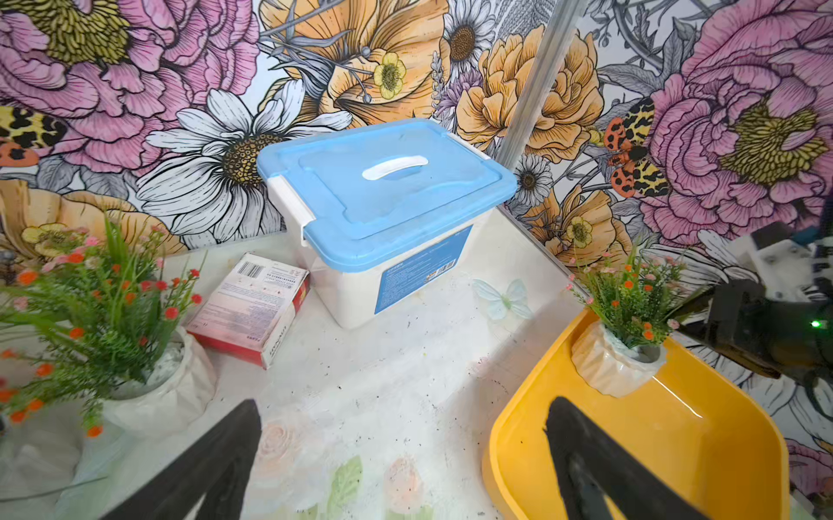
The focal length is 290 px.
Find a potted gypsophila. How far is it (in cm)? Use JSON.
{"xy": [634, 300], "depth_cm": 38.4}
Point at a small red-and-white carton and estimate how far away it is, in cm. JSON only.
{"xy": [241, 323], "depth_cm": 37.2}
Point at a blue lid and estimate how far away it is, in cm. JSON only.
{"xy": [391, 183], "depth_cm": 39.6}
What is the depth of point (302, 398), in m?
0.366
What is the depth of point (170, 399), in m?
0.292
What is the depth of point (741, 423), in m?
0.392
